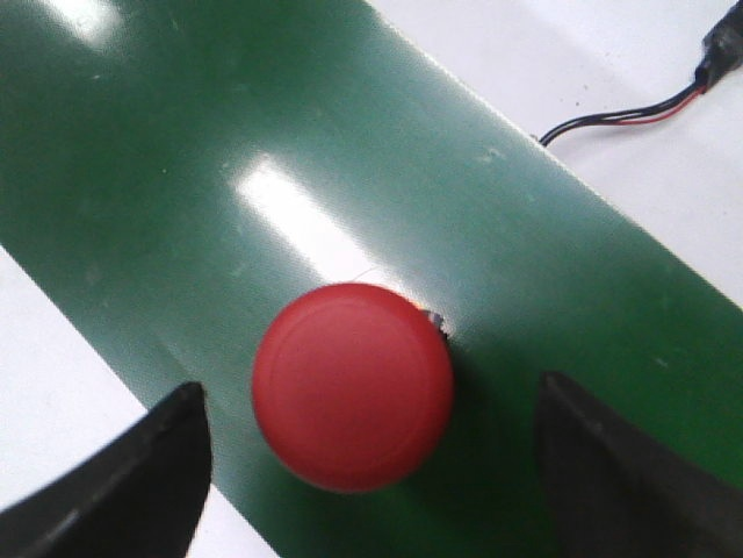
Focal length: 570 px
Input: If the robot visits the red button at pixel (352,372) first and then the black plug, which way does it travel between them, left or right?
Output: Right.
Input: Would turning the camera to the right make the black plug drift toward the edge of the frame?
Output: No.
Input: If a background remover erased everything farther away than the nearer of the red button at pixel (352,372) and the black plug, would the red button at pixel (352,372) survive?
Output: Yes.
Input: In a Cartesian frame with y pointing up over the image, would subtracting the y of the black plug from the y of the red button at pixel (352,372) give a positive or negative number?
Output: Negative.
Input: Sorting objects by depth in ascending order, with depth measured from the camera, which comes last, the black plug or the red button at pixel (352,372)?
Output: The black plug.
Input: Sweeping upward from the bottom border of the picture, would the red button at pixel (352,372) be reached after the black plug?
Output: No.
